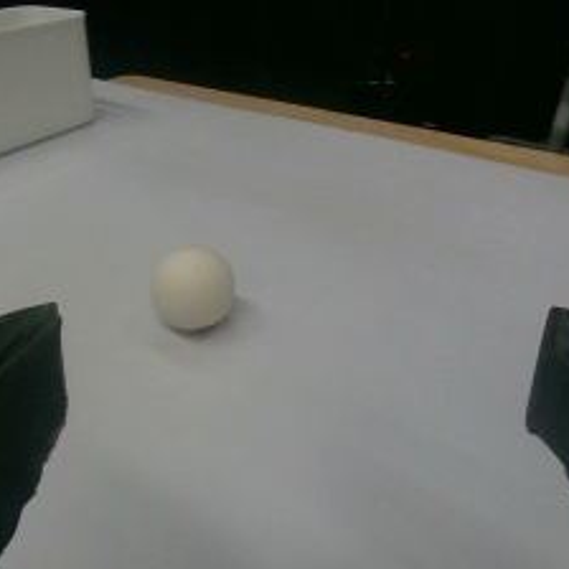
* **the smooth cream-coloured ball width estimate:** 3.7cm
